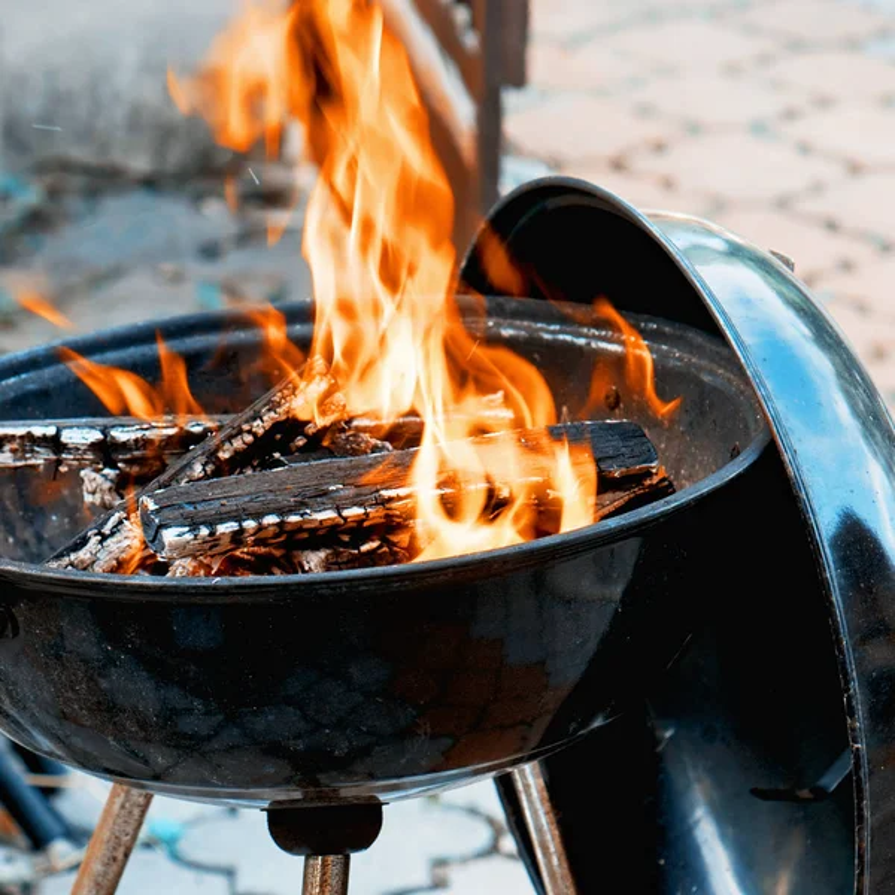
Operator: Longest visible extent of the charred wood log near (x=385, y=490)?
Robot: Approx. 0.31 m.
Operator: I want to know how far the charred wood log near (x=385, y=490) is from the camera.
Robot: Approx. 1.27 m.
